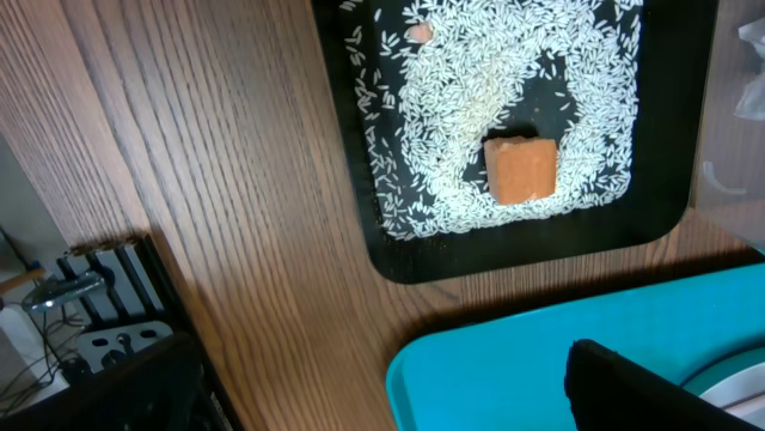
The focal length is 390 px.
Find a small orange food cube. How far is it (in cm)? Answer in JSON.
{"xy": [521, 157], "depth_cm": 22.2}
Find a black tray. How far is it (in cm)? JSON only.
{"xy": [625, 223], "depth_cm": 26.3}
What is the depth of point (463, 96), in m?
0.23
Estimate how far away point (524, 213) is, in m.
0.26
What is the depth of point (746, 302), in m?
0.30
